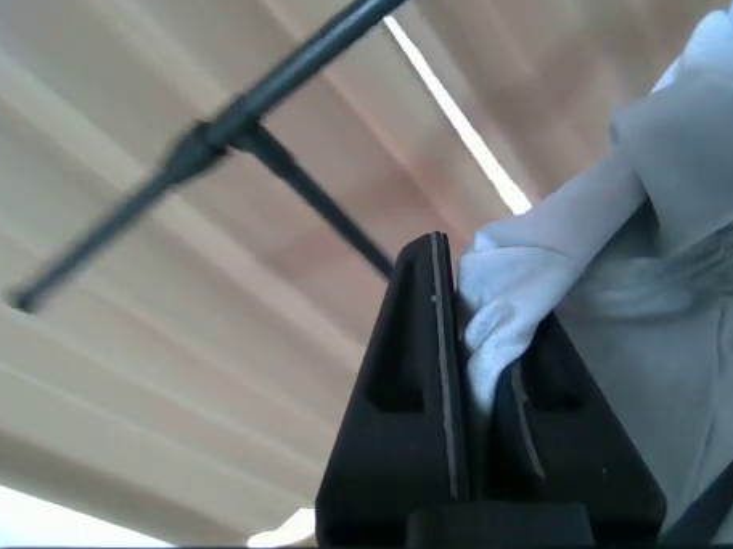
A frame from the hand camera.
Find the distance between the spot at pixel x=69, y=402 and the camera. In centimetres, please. About 111.8 centimetres.
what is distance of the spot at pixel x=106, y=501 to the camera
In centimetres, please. I'd say 141.2 centimetres.
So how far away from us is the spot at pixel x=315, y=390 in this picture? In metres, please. It's about 1.127 metres away.
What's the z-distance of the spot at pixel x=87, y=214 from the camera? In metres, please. Roughly 0.809 metres.
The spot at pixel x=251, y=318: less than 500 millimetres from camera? no
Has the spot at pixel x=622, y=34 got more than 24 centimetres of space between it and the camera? yes
